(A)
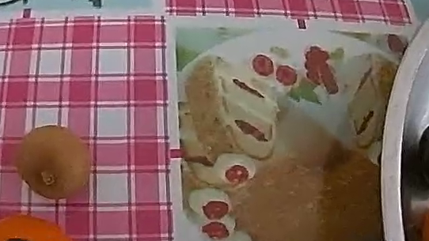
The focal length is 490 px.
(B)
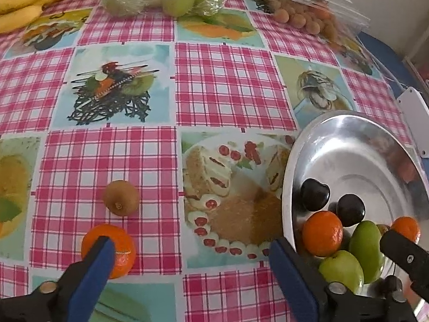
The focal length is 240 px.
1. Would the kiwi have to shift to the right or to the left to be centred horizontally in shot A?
Right
